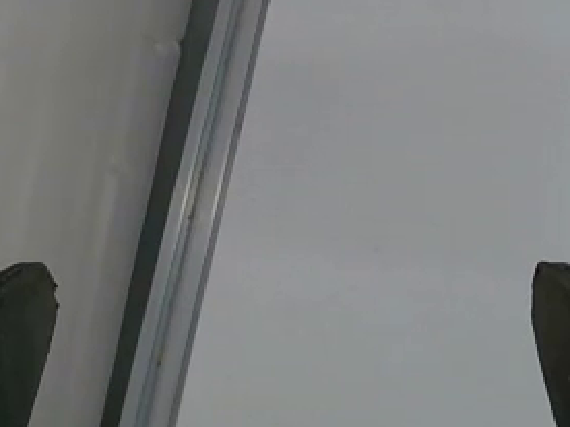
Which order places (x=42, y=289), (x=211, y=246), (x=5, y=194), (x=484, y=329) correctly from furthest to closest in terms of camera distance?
1. (x=211, y=246)
2. (x=5, y=194)
3. (x=484, y=329)
4. (x=42, y=289)

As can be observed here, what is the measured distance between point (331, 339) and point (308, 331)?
12 mm

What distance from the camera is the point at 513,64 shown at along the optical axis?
0.380 metres

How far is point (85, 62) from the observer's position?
1.453ft

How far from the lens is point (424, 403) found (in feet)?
1.180

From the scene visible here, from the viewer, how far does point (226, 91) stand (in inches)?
18.28

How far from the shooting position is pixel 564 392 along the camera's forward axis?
129mm

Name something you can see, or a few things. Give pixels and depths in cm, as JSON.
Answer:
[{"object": "metal rail", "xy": [209, 159], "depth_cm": 45.0}]

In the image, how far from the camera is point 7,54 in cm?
38.9

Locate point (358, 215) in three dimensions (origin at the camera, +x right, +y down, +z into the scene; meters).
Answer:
(0.036, 0.001, 0.394)

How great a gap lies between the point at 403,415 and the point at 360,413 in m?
0.021

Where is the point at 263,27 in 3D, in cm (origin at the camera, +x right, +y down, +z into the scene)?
(-1.2, -10.3, 44.5)

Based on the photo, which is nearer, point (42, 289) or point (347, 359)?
point (42, 289)

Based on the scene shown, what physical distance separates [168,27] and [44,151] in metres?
0.135

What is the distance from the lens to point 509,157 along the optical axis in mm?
370

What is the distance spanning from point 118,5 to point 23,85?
0.299 ft

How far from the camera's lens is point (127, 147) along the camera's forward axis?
48.4cm

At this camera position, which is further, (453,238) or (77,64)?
(77,64)
